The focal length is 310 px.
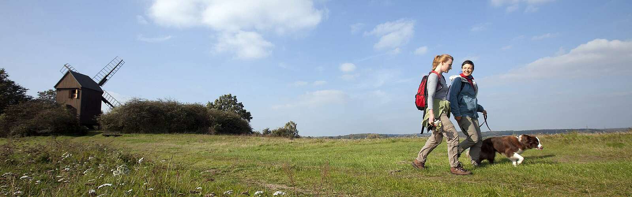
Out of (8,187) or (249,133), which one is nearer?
(8,187)

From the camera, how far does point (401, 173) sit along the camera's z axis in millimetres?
5668

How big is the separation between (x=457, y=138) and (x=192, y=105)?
127ft

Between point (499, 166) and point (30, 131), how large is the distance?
3954 cm

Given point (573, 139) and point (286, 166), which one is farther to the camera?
point (573, 139)

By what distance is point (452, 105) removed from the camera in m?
5.79

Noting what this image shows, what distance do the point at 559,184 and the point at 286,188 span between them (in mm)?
3699

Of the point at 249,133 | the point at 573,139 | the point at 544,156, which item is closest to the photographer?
the point at 544,156

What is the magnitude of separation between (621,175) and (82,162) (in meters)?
9.24

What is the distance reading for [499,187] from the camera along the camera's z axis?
385 centimetres

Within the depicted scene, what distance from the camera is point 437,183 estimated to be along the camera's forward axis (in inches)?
173

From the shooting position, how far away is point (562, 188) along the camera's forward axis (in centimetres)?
390

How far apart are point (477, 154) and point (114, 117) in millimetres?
38338

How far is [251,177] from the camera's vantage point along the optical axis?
18.8 ft

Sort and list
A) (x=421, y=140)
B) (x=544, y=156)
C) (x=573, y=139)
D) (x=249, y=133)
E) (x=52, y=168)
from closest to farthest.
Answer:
(x=52, y=168) < (x=544, y=156) < (x=573, y=139) < (x=421, y=140) < (x=249, y=133)

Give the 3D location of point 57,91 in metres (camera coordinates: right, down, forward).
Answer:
(-31.35, -0.79, 37.59)

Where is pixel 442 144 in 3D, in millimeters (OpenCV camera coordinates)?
(5289, 1922, 12930)

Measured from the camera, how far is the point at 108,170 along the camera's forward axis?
530cm

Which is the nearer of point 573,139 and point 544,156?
point 544,156

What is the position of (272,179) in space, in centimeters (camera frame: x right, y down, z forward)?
(-75, 142, 539)

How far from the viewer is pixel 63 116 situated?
103ft

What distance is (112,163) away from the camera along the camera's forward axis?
631 cm

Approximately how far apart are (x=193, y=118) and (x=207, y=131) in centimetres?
237
